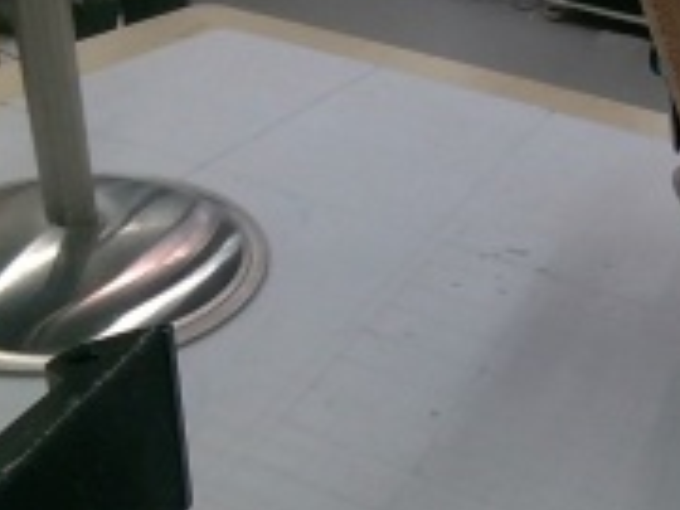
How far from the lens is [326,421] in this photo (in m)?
0.268

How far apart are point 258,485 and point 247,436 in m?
0.021

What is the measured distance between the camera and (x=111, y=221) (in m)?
0.351

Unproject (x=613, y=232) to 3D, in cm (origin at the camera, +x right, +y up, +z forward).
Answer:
(13.4, 1.1, 38.8)

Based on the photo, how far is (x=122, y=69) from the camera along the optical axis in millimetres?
533

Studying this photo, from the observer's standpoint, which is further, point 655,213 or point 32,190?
point 655,213

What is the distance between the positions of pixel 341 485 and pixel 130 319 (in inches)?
4.22

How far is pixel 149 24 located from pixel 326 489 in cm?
52.5

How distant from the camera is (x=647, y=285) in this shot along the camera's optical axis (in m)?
0.349

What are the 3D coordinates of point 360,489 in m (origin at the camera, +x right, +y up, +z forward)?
(0.006, -0.070, 0.242)

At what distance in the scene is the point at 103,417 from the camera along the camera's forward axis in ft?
0.267

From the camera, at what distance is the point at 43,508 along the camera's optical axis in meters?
0.070

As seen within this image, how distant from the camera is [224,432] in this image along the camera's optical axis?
262 millimetres

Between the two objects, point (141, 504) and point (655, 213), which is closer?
point (141, 504)

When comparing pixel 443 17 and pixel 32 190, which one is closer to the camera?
pixel 32 190

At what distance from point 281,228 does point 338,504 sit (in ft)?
0.538

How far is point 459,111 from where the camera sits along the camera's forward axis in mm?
510

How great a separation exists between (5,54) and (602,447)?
2233 millimetres

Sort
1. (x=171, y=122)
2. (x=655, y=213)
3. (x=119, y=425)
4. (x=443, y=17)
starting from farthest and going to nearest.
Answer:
(x=443, y=17) > (x=171, y=122) > (x=655, y=213) > (x=119, y=425)

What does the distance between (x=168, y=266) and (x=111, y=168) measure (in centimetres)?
10.5

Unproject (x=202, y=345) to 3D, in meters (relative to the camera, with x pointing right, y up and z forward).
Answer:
(-0.048, -0.033, 0.300)

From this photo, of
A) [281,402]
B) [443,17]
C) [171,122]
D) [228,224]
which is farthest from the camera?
[443,17]

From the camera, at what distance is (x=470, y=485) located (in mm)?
245
